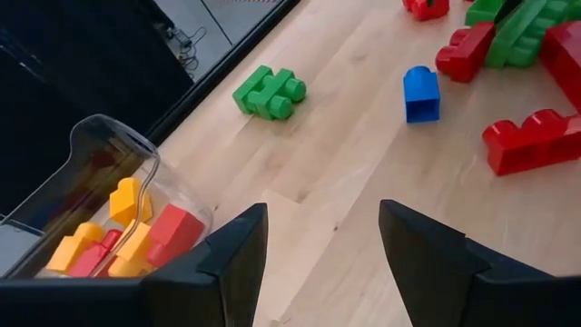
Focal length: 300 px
Operator: the small blue block @ (420, 80) or the green block @ (267, 94) closer to fingers
Robot: small blue block
